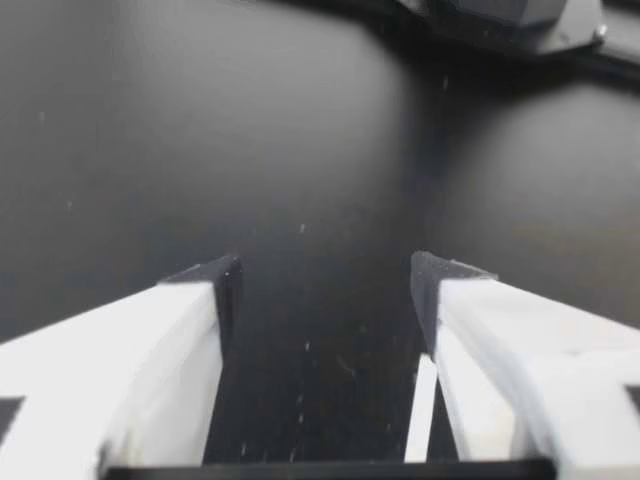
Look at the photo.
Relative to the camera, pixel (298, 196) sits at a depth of 37.1 centimeters.
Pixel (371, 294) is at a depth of 32.9 centimeters.
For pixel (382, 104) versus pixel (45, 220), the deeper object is pixel (382, 104).
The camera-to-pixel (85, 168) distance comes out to 36.0 centimeters.
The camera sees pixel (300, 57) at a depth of 47.2 centimeters.
